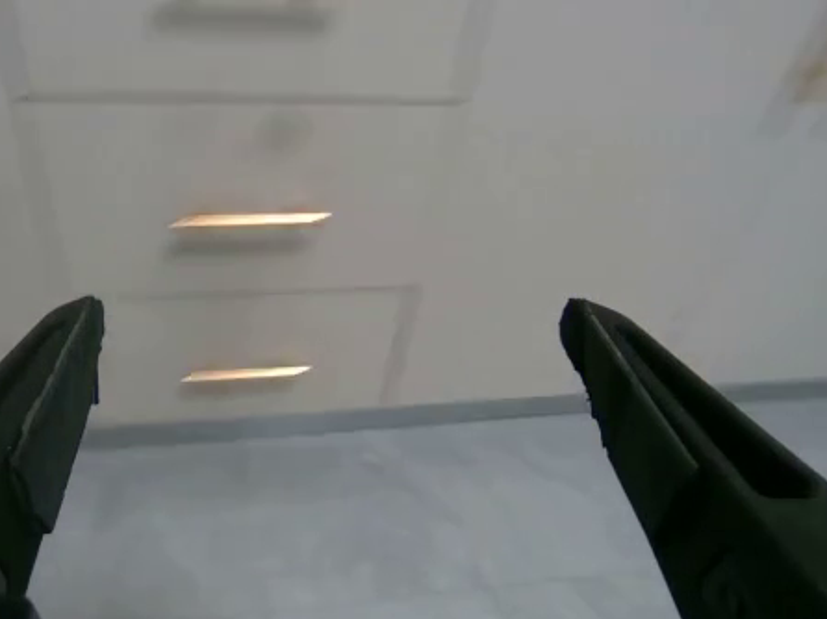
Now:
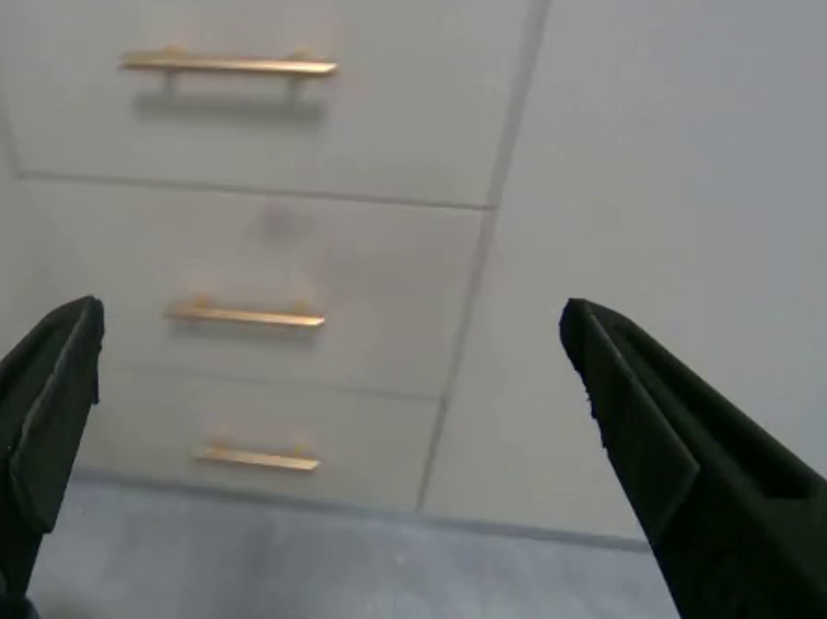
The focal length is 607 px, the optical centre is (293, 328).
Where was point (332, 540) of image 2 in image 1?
[320, 441]
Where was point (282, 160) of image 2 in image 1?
[290, 65]
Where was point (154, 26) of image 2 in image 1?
out of view
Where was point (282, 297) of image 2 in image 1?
[280, 201]
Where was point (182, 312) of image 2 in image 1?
[189, 227]
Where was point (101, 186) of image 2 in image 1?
[119, 104]
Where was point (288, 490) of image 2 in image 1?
[269, 409]
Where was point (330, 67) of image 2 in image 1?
out of view
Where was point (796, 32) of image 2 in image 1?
out of view
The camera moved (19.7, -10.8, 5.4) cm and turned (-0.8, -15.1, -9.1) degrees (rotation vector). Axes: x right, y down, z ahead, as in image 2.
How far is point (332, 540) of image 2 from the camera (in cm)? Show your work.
Match in image 1: (320, 441)
Lens distortion: small
Without the rotation = (320, 441) rotated by (0.8, 15.1, 9.1) degrees = (466, 453)
Disparity in x = 466 - 332 = 134 px
Pixels from centre = 466 - 293 = 173 px
Depth = (focal length · move right - pixels from centre · move ahead) / disparity = (607 · 19.7 - 173 · 5.4) / 134 = (11957.9 - 934.2) / 134 = 11023.7 / 134 = 82.3 cm
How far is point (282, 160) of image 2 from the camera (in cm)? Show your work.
Match in image 1: (290, 65)
Lens distortion: small
Without the rotation = (290, 65) rotated by (0.8, 15.1, 9.1) degrees = (499, 59)
Disparity in x = 499 - 282 = 217 px
Pixels from centre = 499 - 293 = 206 px
Depth = (focal length · move right - pixels from centre · move ahead) / disparity = (607 · 19.7 - 206 · 5.4) / 217 = (11957.9 - 1112.4) / 217 = 10845.5 / 217 = 50.0 cm
